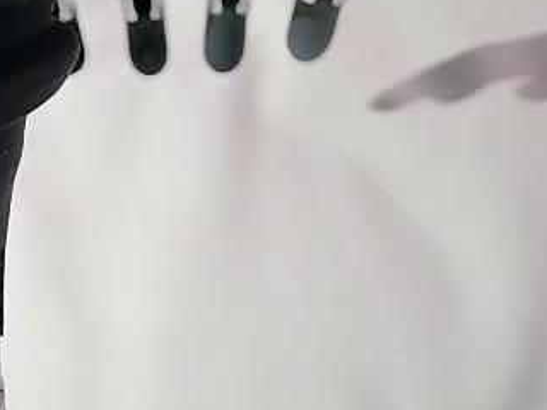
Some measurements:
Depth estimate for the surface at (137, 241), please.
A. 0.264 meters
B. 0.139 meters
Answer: A.
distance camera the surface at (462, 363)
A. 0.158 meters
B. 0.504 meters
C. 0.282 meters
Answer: C.
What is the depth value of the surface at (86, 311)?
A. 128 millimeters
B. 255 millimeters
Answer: B.
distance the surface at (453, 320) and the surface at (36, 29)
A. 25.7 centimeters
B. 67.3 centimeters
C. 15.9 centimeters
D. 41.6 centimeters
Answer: A.
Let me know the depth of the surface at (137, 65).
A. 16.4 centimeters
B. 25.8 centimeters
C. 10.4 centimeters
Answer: A.
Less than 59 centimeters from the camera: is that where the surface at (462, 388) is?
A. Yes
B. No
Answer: A.
